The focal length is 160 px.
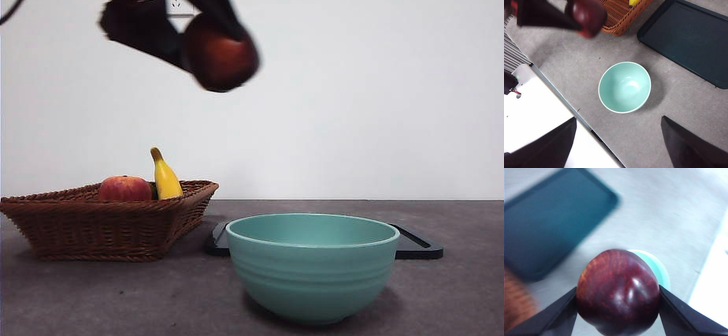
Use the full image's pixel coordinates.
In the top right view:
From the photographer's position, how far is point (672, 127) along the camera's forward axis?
100 mm

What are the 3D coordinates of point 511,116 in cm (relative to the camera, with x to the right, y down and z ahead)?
(-32.1, 9.9, 47.3)

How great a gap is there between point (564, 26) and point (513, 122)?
403 millimetres

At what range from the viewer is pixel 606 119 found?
1.270ft

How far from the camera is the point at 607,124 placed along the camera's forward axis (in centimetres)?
38.2

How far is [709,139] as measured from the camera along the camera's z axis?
1.012ft

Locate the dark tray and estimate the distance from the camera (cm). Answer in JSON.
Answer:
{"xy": [686, 38], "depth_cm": 39.6}

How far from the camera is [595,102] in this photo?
413mm

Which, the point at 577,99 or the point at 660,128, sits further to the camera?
the point at 577,99

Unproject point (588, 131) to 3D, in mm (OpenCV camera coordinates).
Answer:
(-74, 118, 389)

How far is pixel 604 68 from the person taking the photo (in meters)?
0.44

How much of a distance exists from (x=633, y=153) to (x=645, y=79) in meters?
0.16

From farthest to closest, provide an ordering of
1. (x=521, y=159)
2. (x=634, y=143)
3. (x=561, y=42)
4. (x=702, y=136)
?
(x=561, y=42) > (x=634, y=143) > (x=702, y=136) > (x=521, y=159)

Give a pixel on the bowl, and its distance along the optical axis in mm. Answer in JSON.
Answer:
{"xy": [624, 88], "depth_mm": 397}

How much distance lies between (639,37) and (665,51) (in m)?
0.09

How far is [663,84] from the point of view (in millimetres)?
377

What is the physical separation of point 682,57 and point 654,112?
150 millimetres

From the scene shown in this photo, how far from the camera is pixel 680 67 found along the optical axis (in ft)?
1.24

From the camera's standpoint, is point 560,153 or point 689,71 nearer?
point 560,153
